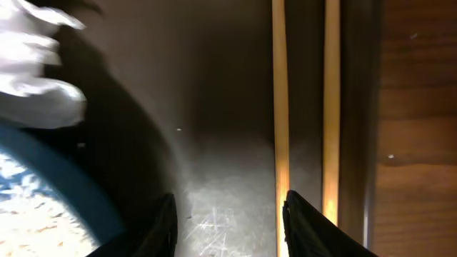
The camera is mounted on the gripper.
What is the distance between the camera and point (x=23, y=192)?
12.9cm
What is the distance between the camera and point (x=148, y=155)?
12.9cm
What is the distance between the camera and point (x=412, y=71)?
12.2cm
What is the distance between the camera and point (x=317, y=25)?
11.9cm
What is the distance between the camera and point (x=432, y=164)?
12.8cm
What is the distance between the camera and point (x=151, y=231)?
6.7cm
